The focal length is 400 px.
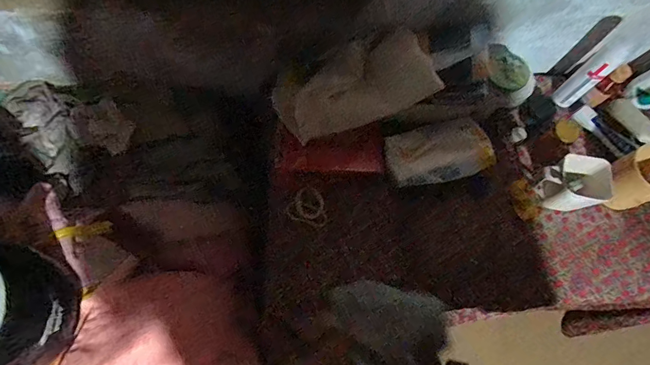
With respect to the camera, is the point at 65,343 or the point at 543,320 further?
the point at 543,320

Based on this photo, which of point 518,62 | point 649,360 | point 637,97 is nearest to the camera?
point 518,62

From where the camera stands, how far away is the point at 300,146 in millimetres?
690

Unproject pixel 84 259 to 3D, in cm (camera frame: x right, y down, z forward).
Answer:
(-37.8, 12.1, 62.1)

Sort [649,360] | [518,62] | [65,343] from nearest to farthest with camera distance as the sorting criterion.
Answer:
[65,343] < [518,62] < [649,360]

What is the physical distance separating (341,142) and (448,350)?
4.981ft

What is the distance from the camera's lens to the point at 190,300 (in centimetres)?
65.2

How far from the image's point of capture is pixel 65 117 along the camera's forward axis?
0.73 meters

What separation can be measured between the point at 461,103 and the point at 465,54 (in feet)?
0.25

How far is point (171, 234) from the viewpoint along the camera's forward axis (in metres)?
0.69

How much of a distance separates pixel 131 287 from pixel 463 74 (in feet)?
2.11

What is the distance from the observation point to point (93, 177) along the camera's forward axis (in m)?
0.72

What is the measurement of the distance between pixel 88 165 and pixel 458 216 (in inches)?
26.20

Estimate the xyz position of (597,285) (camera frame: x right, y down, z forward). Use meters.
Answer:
(0.455, 0.172, 0.660)

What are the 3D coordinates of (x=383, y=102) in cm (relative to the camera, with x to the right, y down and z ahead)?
(9.9, -13.5, 66.2)

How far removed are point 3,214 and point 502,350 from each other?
183.4cm

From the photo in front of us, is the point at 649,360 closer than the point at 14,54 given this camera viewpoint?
No

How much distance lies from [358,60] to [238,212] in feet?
1.08

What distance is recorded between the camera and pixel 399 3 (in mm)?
599

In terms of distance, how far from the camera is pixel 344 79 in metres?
0.67

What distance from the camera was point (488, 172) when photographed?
0.68 meters

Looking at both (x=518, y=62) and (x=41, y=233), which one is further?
(x=518, y=62)

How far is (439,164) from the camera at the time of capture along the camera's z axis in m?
0.67
